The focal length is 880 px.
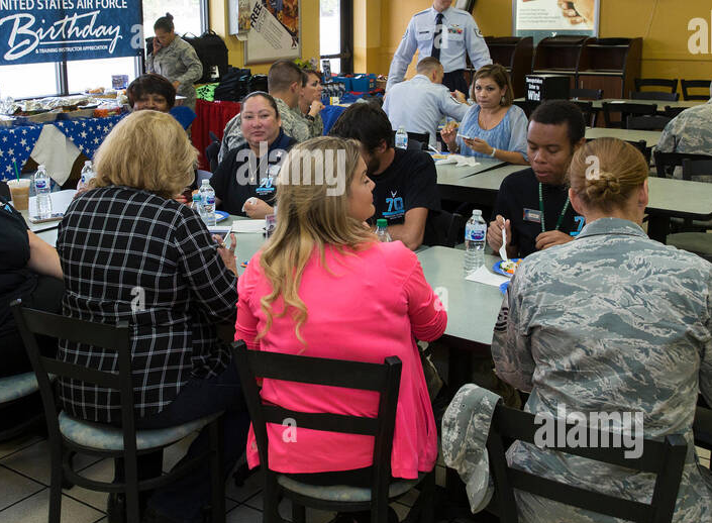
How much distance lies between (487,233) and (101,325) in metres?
1.65

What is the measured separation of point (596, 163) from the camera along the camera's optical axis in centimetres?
212

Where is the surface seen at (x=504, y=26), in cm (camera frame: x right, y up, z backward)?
(199, 317, -1193)

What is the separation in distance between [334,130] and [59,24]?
5833 millimetres

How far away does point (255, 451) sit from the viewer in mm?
2499

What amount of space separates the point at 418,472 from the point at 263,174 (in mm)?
2252

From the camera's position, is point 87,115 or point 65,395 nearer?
point 65,395

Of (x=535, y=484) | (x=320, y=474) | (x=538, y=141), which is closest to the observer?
(x=535, y=484)

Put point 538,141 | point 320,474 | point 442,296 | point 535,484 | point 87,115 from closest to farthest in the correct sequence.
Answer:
point 535,484, point 320,474, point 442,296, point 538,141, point 87,115

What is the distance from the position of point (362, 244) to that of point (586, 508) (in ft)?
2.67

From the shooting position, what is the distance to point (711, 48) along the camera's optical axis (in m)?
10.7

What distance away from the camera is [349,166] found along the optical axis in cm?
241

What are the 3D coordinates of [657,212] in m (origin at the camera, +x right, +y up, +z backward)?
(1.43, 0.24, -4.32)

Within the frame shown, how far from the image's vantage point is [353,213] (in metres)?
2.42

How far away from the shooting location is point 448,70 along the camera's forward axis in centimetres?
809

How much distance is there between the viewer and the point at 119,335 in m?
2.38

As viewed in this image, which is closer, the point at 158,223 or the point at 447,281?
the point at 158,223

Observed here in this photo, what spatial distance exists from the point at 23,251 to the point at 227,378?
35.9 inches

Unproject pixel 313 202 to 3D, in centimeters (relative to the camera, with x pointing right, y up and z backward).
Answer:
(-11, 15, -225)

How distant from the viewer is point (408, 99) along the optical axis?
19.9ft

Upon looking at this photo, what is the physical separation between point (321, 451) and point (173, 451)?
60.4 inches

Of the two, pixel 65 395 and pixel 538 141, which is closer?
pixel 65 395

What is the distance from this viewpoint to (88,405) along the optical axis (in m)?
2.64
